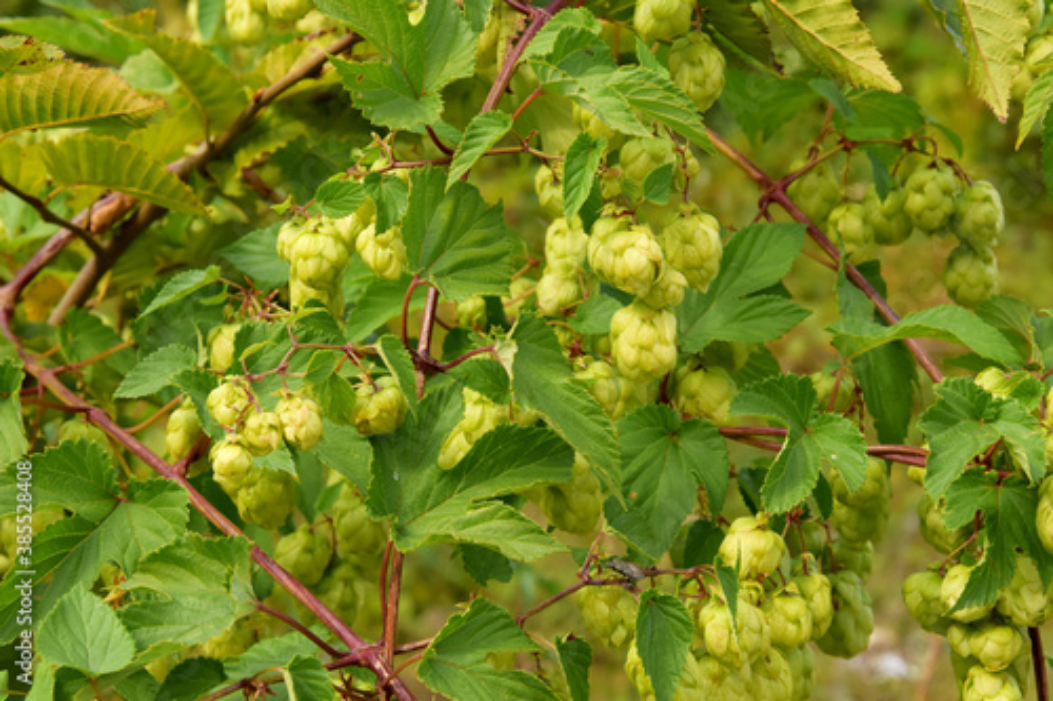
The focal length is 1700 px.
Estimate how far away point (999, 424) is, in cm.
59.1
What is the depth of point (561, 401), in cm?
55.7
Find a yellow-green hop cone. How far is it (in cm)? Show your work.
Pixel: (643, 342)
Endpoints: (637, 302), (649, 377)
Size in the image = √((649 - 637)² + (377 - 302)²) = 76 px
Real size ≈ 2.6 cm
Distance from the camera = focal length · real size / size in the image = 1700 · 2.6 / 76 = 58.2 cm
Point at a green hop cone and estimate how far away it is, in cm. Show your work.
Pixel: (847, 617)
Endpoints: (845, 655), (851, 573)
Size in the image = √((851 - 845)² + (655 - 573)²) = 82 px
Real size ≈ 3.3 cm
Distance from the camera = focal length · real size / size in the image = 1700 · 3.3 / 82 = 68.4 cm
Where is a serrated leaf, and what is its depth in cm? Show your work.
Pixel: (116, 171)
Endpoints: (41, 146), (203, 207)
Size in the image = √((203 - 41)² + (207 - 146)²) = 173 px
Real size ≈ 7.0 cm
Distance from the camera = focal length · real size / size in the image = 1700 · 7.0 / 173 = 68.8 cm
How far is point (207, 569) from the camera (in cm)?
56.3
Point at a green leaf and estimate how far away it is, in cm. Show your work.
Pixel: (464, 483)
Endpoints: (373, 470), (567, 481)
Size in the image = √((567 - 373)² + (481 - 470)²) = 194 px
Real size ≈ 6.5 cm
Distance from the camera = focal length · real size / size in the image = 1700 · 6.5 / 194 = 57.0 cm
